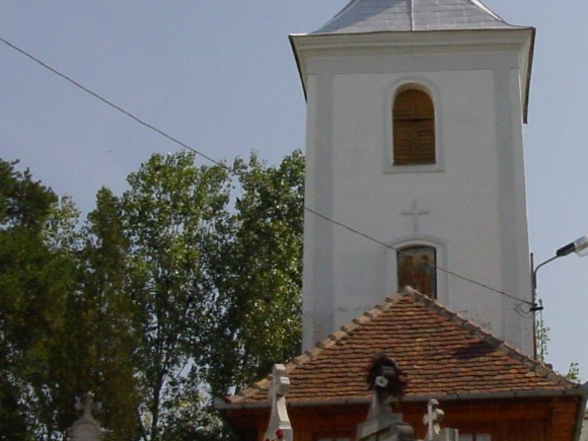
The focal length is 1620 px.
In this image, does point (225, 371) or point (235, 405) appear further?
point (225, 371)

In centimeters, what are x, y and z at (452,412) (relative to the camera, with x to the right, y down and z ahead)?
(235, 282, 2409)

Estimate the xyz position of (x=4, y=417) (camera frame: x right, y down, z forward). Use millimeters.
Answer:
(-7210, 4890, 41798)

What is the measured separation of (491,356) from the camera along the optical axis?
25.0 metres

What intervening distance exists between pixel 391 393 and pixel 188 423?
28.8 m

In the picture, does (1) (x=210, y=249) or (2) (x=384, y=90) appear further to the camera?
(1) (x=210, y=249)

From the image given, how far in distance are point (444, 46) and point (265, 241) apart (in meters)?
16.1

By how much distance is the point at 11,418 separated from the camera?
4182cm

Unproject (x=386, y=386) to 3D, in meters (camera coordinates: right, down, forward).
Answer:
(1.03, 1.84, 18.12)

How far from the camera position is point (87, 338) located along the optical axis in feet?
139

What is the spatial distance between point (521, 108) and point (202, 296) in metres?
17.2

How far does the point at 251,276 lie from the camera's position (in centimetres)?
4825

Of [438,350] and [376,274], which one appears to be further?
[376,274]

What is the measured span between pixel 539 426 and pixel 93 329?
20355 mm

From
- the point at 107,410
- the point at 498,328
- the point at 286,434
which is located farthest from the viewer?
the point at 107,410

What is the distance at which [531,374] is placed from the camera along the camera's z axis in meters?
24.3

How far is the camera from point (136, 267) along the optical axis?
45.7 metres

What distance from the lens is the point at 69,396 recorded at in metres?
41.7

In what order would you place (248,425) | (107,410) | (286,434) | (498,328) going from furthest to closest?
(107,410) > (498,328) > (248,425) > (286,434)

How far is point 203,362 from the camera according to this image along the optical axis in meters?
47.7

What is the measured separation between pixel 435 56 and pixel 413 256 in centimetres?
453

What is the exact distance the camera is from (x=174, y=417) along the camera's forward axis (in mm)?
46768

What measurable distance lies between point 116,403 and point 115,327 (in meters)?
2.15
